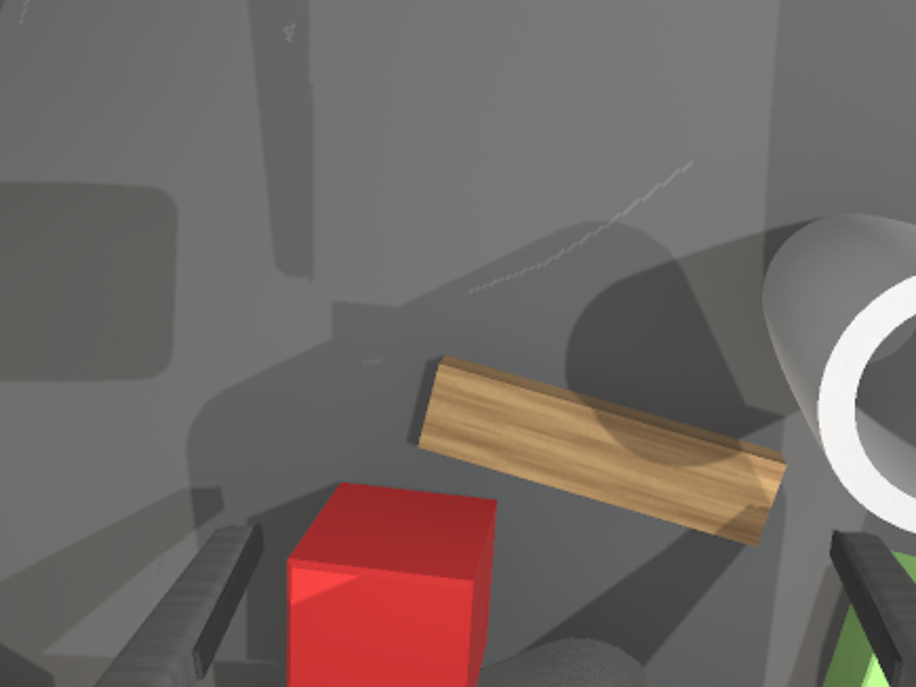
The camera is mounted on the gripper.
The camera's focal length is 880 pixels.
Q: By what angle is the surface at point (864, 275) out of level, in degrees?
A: 90°.
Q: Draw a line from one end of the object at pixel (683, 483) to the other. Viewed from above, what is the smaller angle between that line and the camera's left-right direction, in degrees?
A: 14°.
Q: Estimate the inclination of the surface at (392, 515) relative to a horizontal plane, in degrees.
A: 90°.
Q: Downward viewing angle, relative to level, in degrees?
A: 71°.
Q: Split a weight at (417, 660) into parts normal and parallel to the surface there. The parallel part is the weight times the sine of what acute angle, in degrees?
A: 0°.
